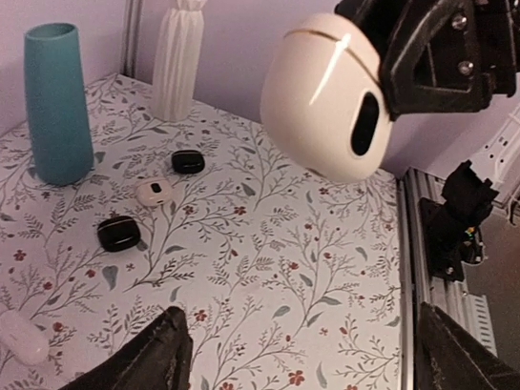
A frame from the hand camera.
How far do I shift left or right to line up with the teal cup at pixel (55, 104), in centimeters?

30.4 cm to the left

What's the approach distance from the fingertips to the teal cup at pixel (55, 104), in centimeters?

25.3 cm

